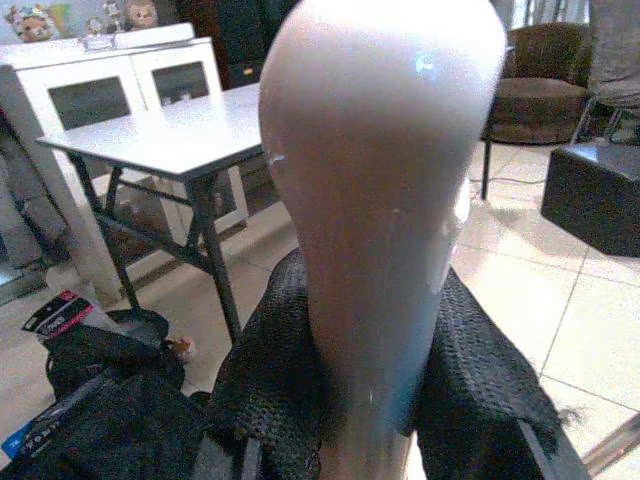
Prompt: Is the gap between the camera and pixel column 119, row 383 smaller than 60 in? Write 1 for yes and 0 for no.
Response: 1

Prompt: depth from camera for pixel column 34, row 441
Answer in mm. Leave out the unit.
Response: 771

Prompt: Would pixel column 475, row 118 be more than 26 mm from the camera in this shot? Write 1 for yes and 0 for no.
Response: 1

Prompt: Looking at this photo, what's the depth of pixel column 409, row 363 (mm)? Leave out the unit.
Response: 61

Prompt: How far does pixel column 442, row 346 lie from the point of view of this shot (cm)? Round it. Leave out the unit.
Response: 7

